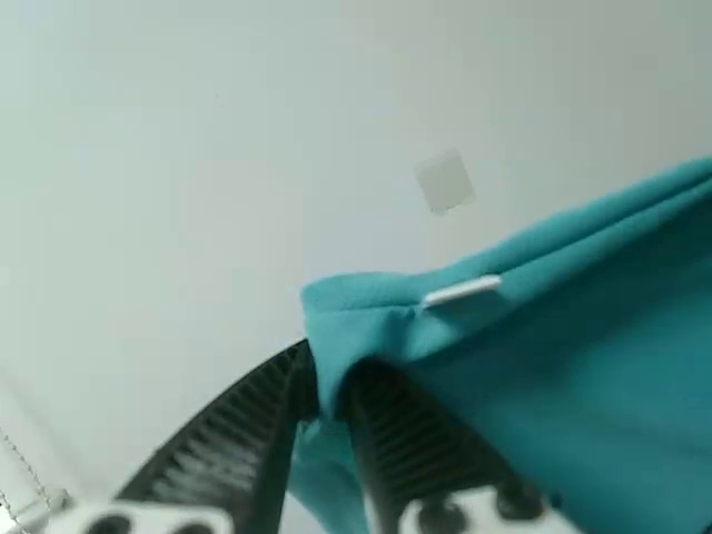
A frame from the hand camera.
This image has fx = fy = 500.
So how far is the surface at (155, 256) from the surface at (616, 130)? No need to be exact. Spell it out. fifty-seven centimetres
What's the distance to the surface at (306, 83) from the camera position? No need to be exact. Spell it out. fifty-eight centimetres
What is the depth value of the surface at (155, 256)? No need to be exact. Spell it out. fifty-eight centimetres
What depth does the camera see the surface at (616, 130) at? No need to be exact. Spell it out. sixty-two centimetres
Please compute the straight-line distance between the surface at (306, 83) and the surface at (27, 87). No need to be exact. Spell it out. thirty centimetres
